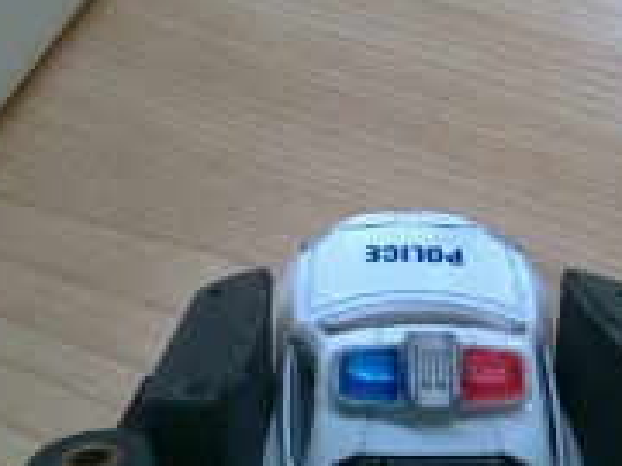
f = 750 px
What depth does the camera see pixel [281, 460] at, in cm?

7.8 cm

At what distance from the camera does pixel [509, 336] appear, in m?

0.084 m

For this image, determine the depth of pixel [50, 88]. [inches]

6.3 in

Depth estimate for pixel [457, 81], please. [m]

0.154 m

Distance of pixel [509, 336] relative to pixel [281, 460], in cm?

2.9 cm

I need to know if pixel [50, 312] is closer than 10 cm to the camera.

no

